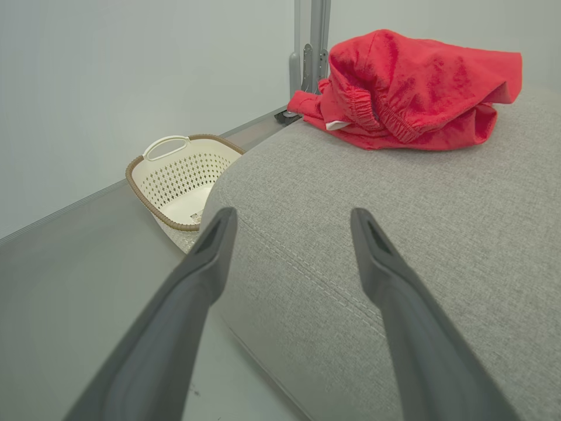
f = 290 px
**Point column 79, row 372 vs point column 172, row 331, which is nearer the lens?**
Point column 172, row 331

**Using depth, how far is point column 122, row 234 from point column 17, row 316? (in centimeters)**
Around 19.7 cm

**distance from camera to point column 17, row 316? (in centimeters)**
Around 43.5 cm

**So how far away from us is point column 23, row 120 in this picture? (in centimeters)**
Around 47.0 cm

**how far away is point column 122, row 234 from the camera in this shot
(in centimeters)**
Around 55.7 cm

